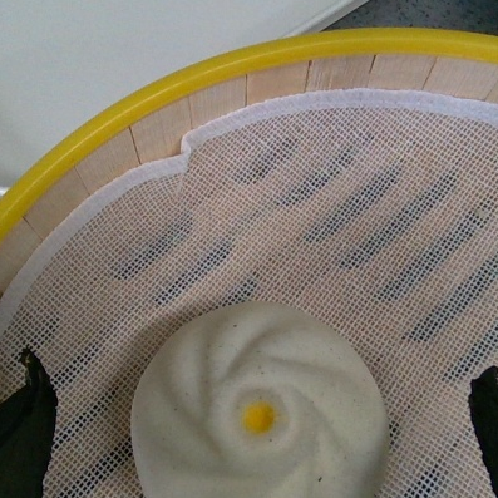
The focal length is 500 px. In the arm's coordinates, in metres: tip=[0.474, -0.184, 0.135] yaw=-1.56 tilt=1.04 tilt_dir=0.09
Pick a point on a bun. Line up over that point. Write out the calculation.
Bun: pixel (257, 450)
Where the gripper would land: (255, 393)
Error right in the image ~ 0.001 m
Error up in the image ~ -0.012 m
Image right, in the arm's axes = (cos(yaw), sin(yaw)) = (cos(-1.56), sin(-1.56)) = (0.011, -1.000)
Image up, in the arm's axes = (-sin(yaw), cos(yaw)) = (1.000, 0.011)
Move = error right * image right + error up * image up = 0.001 * (0.011, -1.000) + (-0.012) * (1.000, 0.011) = (-0.012, -0.001) m
Target = tip + move = (0.474, -0.184) + (-0.012, -0.001) = (0.462, -0.185) m
Length of the move = sqrt((-0.012)**2 + (-0.001)**2) = 0.012 m
Lined up already (within 0.02 m)? 0.012 < 0.02, so yes
